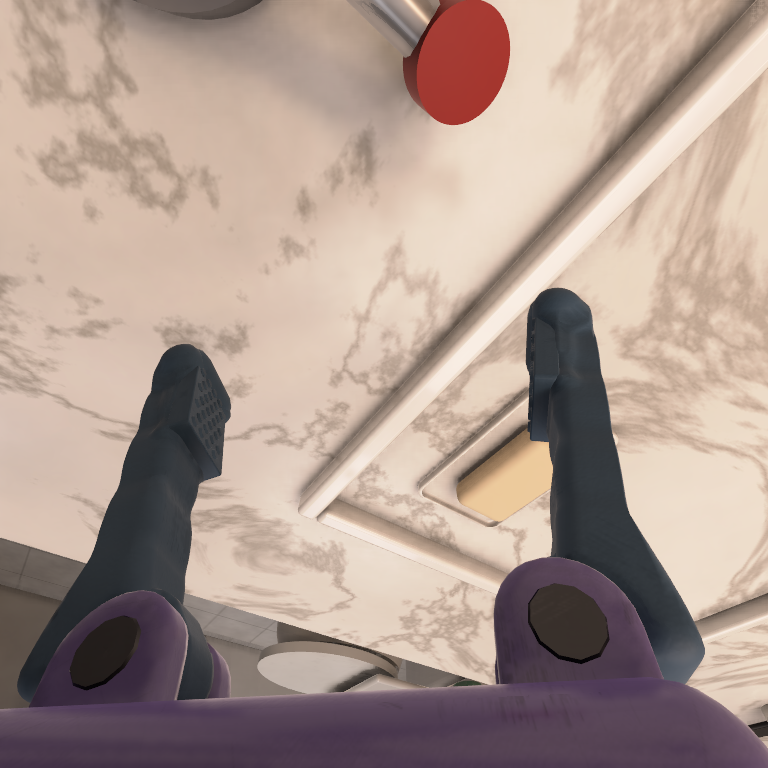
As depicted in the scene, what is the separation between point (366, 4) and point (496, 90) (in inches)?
2.05

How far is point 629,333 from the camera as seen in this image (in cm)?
25.7

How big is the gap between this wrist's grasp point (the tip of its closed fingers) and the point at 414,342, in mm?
130

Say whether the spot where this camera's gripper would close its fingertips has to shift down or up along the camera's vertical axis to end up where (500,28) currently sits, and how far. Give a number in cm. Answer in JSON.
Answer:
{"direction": "up", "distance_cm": 10.6}

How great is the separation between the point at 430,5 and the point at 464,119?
0.035 m

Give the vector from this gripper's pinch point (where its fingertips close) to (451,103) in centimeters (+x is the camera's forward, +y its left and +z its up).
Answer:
(1.0, -2.9, 9.0)

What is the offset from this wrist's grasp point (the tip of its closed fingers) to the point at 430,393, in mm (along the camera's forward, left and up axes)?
(126, -35, -16)

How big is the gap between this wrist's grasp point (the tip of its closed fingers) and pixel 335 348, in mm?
133

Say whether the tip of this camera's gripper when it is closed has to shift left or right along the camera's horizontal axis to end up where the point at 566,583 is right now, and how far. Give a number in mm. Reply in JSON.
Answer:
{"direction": "right", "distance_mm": 30}

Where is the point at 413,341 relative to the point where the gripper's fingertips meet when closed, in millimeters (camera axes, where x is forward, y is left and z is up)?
(126, -24, 17)

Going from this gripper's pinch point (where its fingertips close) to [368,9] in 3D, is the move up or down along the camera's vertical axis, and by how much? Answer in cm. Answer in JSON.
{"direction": "up", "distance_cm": 10.5}

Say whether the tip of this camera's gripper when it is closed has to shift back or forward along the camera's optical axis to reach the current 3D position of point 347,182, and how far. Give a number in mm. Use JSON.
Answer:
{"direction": "forward", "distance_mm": 71}

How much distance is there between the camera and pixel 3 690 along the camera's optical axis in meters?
1.933

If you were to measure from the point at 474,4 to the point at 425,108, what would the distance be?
0.099 feet

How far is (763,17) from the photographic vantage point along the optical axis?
156mm

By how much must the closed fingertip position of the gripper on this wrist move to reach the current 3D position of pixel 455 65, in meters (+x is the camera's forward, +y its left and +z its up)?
(0.001, -0.029, 0.097)

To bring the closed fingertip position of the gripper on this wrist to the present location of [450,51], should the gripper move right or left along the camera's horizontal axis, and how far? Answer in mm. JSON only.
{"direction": "right", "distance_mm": 27}

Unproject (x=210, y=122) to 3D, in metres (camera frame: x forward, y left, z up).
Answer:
(0.192, 0.082, 0.123)

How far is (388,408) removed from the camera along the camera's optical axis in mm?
280

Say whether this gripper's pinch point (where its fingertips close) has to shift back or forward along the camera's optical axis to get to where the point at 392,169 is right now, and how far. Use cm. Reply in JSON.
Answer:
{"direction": "forward", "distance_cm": 6.8}
